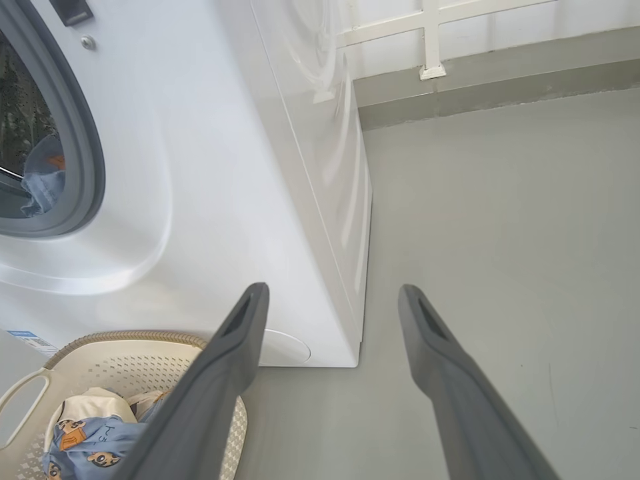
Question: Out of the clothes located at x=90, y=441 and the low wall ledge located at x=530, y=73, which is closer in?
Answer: clothes

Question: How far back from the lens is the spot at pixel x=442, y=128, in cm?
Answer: 85.4

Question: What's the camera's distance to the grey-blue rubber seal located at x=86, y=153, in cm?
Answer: 26.2

